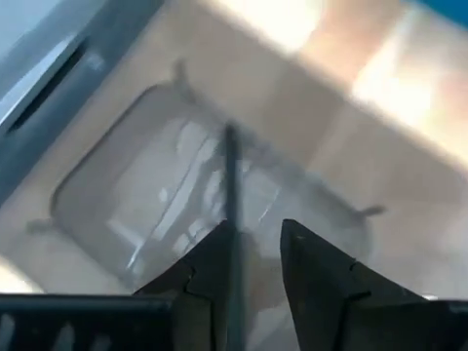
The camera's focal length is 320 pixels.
If the gripper stays put, does the grey bin near (207, 195) need to shift left to align with it? Write 1 for yes and 0 for no.
0

Is the black pen near (229, 195) over to the right of my hand? Write 1 for yes and 0 for no.
0

